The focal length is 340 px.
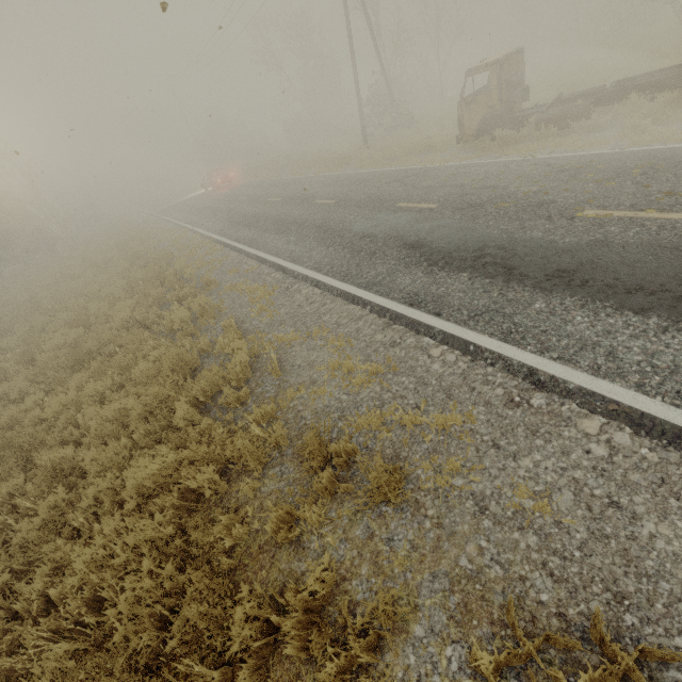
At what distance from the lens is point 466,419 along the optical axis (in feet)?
12.7

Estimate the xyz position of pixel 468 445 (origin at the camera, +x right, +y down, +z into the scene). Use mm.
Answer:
(1352, 1115, 3621)

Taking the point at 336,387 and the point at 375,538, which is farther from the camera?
the point at 336,387

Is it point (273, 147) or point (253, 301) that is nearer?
point (253, 301)

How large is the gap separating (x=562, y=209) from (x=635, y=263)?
235cm

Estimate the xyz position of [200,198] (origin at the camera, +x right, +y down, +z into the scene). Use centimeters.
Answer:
(-1161, -1179, 2825)

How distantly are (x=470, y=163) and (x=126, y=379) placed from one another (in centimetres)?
1182

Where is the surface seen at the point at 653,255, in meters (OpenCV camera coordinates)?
(4.23, -1.16, 4.61)

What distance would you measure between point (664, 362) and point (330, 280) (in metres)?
5.67

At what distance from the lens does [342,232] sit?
966 centimetres

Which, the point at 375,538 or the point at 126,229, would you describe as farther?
the point at 126,229

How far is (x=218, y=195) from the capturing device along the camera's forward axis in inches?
1020

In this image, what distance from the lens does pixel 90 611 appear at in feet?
11.6

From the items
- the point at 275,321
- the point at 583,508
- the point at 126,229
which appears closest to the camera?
the point at 583,508

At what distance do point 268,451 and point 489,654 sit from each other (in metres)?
2.78

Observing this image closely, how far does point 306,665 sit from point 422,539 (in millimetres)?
1325

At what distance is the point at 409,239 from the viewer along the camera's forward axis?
7750 mm

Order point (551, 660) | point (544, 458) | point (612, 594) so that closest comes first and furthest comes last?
point (551, 660) < point (612, 594) < point (544, 458)

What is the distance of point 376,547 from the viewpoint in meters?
3.13

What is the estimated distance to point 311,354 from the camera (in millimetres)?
5898

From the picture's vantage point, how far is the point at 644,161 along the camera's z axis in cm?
708

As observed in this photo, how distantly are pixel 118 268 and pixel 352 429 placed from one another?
15942mm

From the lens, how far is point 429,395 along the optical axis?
170 inches
